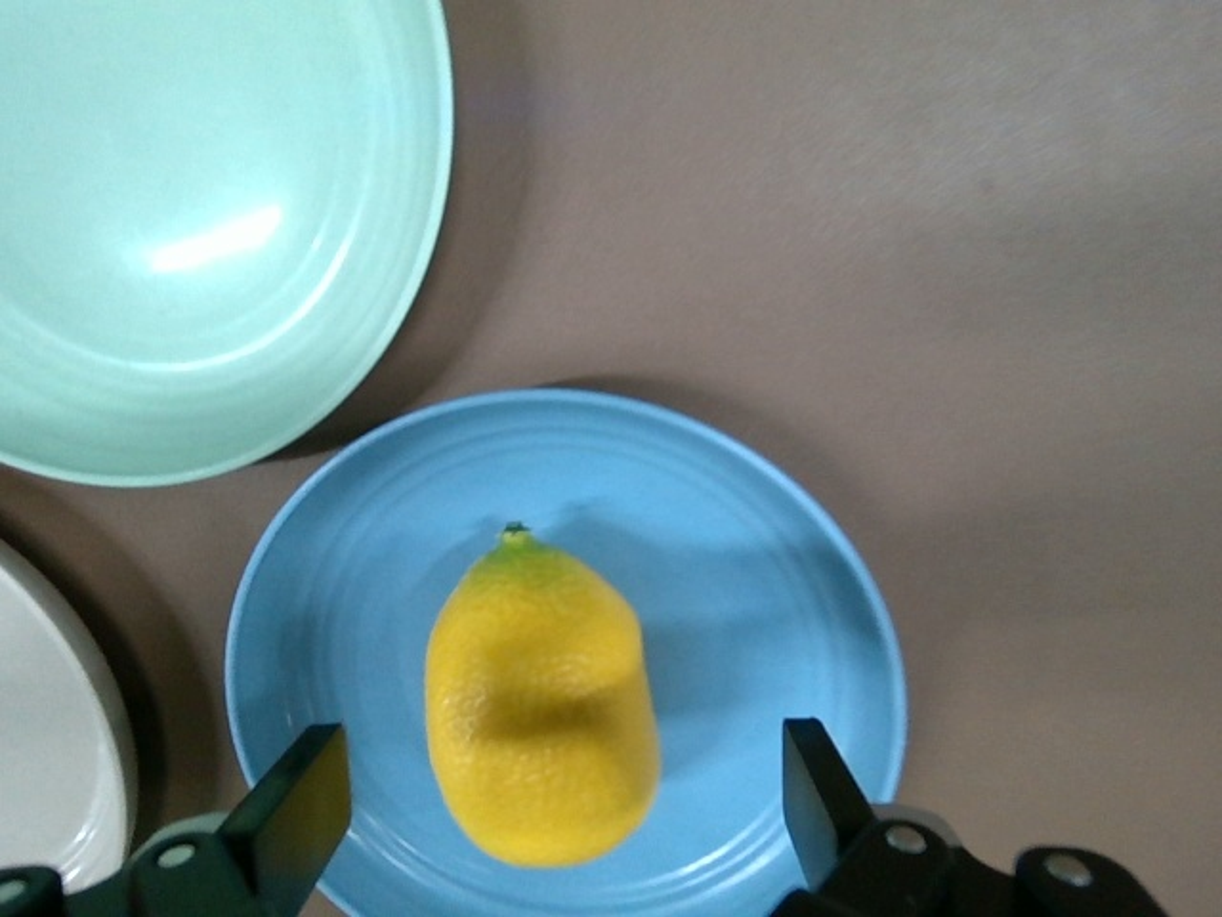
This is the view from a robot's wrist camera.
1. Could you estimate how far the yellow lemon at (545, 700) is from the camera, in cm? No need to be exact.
Approximately 17 cm.
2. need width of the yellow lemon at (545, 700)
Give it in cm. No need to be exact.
Approximately 6 cm.
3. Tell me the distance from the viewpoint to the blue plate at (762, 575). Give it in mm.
Approximately 212 mm.
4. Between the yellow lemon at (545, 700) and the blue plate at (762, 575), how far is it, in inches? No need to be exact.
Approximately 3 in.
